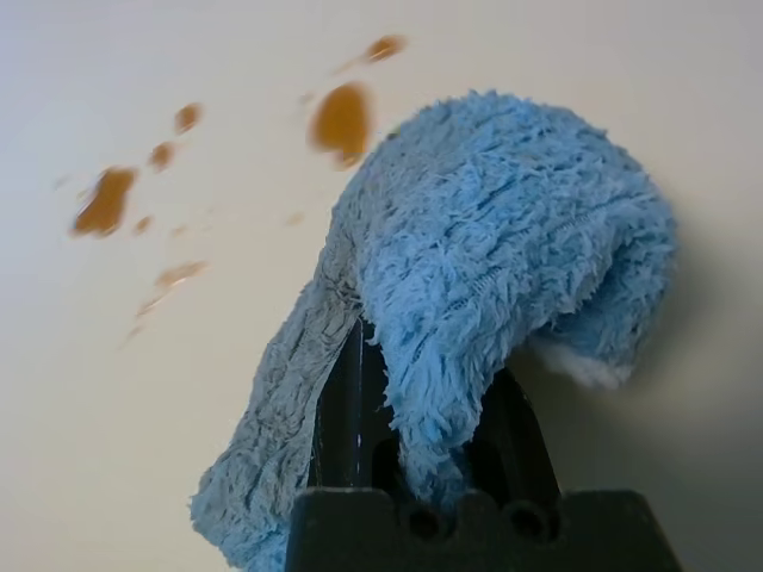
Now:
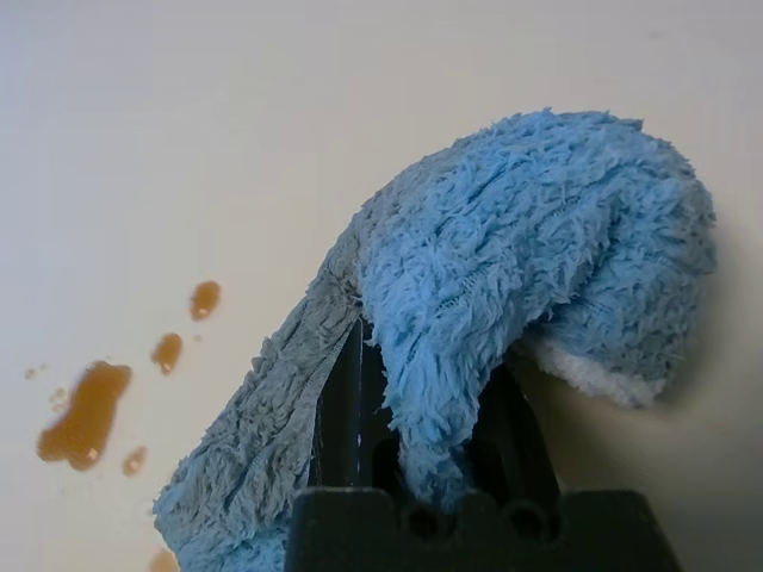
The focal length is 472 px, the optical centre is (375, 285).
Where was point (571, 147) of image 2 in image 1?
moved
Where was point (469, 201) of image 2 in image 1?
moved
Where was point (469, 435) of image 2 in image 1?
on the gripper
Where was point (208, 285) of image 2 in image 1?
[190, 111]
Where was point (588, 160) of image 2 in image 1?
moved
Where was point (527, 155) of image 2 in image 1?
moved
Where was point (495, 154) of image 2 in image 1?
moved
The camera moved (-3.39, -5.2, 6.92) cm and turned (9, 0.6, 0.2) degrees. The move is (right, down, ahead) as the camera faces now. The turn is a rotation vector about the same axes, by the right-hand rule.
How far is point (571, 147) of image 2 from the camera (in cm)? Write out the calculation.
Match in image 1: it moved, so can't triangulate
Depth by eye: about 8.9 cm
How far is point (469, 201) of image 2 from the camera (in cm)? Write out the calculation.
Match in image 1: it moved, so can't triangulate
Depth by eye: about 9.0 cm
